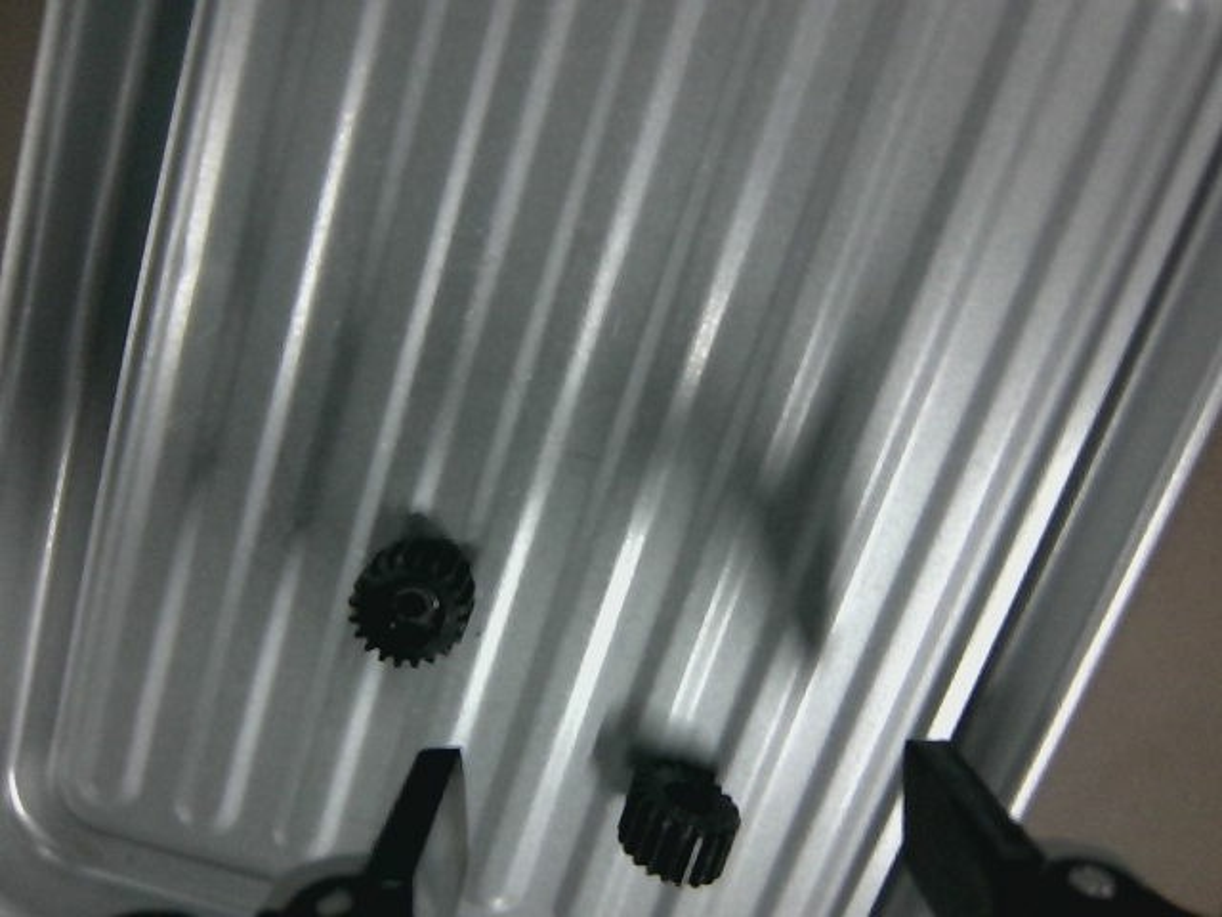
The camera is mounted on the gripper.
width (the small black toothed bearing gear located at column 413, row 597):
2.1 centimetres
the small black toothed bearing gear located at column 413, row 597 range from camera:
15.9 centimetres
